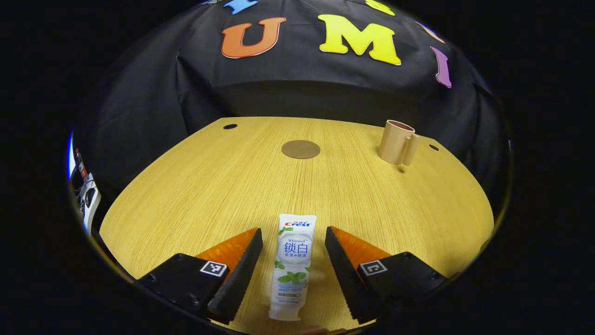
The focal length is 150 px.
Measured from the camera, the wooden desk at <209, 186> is 0.239 m away.
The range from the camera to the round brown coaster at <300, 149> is 0.361 m.
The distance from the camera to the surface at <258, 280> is 0.115 m.
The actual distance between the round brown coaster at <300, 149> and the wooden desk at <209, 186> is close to 0.229 m.
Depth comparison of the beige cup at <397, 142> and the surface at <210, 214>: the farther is the beige cup at <397, 142>.
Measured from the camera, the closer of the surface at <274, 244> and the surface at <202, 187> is the surface at <274, 244>.
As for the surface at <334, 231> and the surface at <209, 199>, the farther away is the surface at <209, 199>.
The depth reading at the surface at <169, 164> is 0.296 m.
